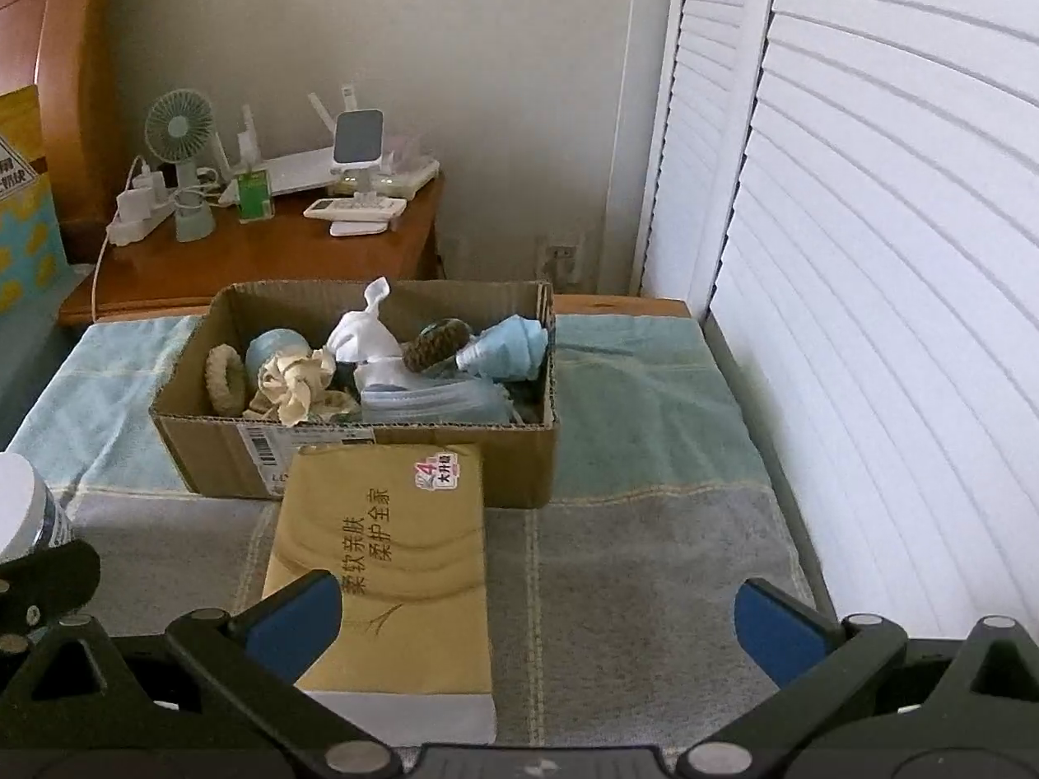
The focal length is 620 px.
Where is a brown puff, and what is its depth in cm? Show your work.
Position in the image: (435, 343)
Endpoints: (403, 359), (471, 329)
Apparent size = sqrt((471 - 403)**2 + (359 - 329)**2) = 74 px
Physical size ~ 4.3 cm
Depth = focal length * physical size / apparent size = 620 * 4.3 / 74 = 36.0 cm
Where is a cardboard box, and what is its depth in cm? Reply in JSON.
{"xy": [529, 442], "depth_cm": 30.3}
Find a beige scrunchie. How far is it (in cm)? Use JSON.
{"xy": [295, 389], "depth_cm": 30.0}
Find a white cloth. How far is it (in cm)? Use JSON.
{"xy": [365, 343], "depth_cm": 35.6}
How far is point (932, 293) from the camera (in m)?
0.230
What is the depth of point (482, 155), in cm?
90.6
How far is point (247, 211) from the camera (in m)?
0.729
